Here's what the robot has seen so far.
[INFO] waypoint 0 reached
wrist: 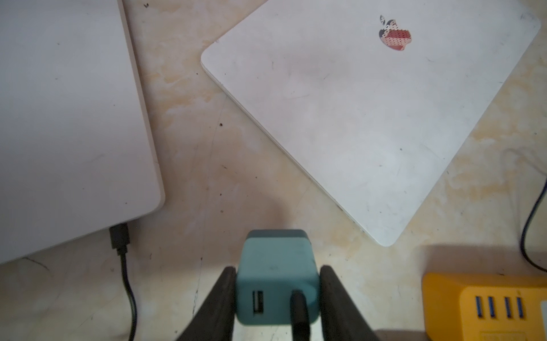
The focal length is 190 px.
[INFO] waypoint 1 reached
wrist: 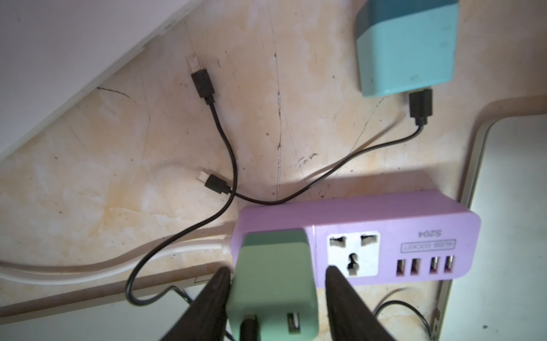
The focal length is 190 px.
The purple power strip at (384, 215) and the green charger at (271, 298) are 0.085 metres apart.
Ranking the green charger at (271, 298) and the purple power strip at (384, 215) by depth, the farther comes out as the purple power strip.
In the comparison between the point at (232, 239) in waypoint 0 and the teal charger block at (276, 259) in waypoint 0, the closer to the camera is the teal charger block at (276, 259) in waypoint 0.
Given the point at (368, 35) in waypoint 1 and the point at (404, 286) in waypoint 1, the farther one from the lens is the point at (404, 286) in waypoint 1.
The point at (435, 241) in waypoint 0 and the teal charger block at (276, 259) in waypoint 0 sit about 0.157 metres from each other.
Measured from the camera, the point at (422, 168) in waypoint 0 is 0.162 metres away.
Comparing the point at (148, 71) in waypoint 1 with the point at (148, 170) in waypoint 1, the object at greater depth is the point at (148, 170) in waypoint 1.
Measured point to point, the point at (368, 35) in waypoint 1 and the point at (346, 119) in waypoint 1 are 0.047 metres apart.
